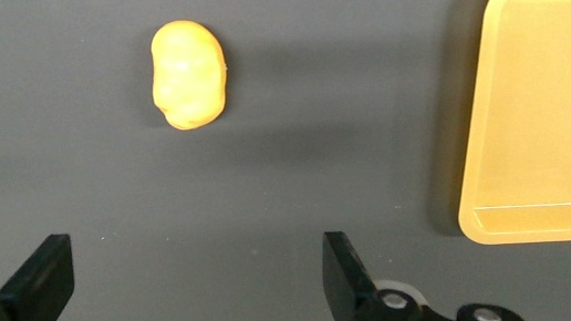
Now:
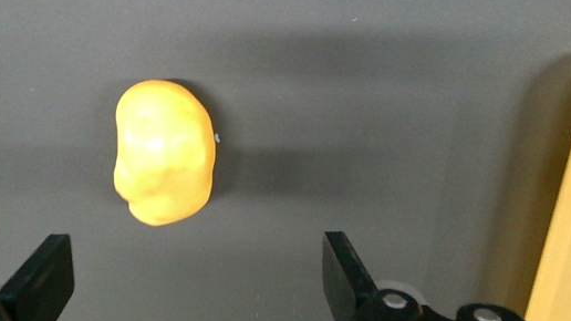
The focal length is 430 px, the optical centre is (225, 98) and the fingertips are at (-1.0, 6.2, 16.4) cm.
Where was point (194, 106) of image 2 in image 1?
[209, 37]
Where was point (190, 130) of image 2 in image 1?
[208, 52]
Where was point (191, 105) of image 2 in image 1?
[207, 36]
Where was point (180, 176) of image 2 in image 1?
[204, 85]
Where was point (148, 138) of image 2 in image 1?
[178, 61]
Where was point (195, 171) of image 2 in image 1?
[214, 82]
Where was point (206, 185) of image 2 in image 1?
[222, 94]
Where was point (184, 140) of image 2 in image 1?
[204, 60]
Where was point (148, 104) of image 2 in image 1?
[177, 35]
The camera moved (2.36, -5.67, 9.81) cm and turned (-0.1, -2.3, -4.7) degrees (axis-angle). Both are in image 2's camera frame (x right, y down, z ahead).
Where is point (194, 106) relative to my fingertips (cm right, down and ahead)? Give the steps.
Same point in image 1: (209, 37)
Lens distortion: small
Without the rotation = (209, 37) rotated by (0.1, 2.3, 4.7) degrees = (231, 36)
Disparity in y = 36 − 106 = -70 px
Pixels from centre = 36 − 98 = -62 px
Depth = (focal length × move down − pixels from centre × move ahead) / disparity = (430 × (-5.67) − (-62) × 9.81) / (-70) = (-2438.1 − (-608.22)) / (-70) = -1829.88 / (-70) = 26.1 cm
Right of the camera = (x − centre x) × depth / focal length = (194 − 225) × 26.1 / 430 = -1.9 cm
Down from the camera = (y − centre y) × depth / focal length = (106 − 98) × 26.1 / 430 = 0.5 cm
From the fingertips = (right, down, depth) − fingertips = (-1.9, 0.5, 26.1) − (-1.0, 6.2, 16.4) = (-0.9, -5.7, 9.7) cm
Would closing now pinch that exact spot? no
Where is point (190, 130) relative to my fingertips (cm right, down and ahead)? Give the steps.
Same point in image 1: (208, 52)
Lens distortion: small
Without the rotation = (208, 52) rotated by (0.1, 2.3, 4.7) degrees = (229, 51)
Disparity in y = 51 − 130 = -79 px
Pixels from centre = 51 − 98 = -47 px
Depth = (focal length × move down − pixels from centre × move ahead) / disparity = (430 × (-5.67) − (-47) × 9.81) / (-79) = (-2438.1 − (-461.07)) / (-79) = -1977.03 / (-79) = 25.0 cm
Right of the camera = (x − centre x) × depth / focal length = (190 − 225) × 25.0 / 430 = -2.0 cm
Down from the camera = (y − centre y) × depth / focal length = (130 − 98) × 25.0 / 430 = 1.9 cm
From the fingertips = (right, down, depth) − fingertips = (-2.0, 1.9, 25.0) − (-1.0, 6.2, 16.4) = (-1.0, -4.3, 8.6) cm
Would closing now pinch that exact spot? no
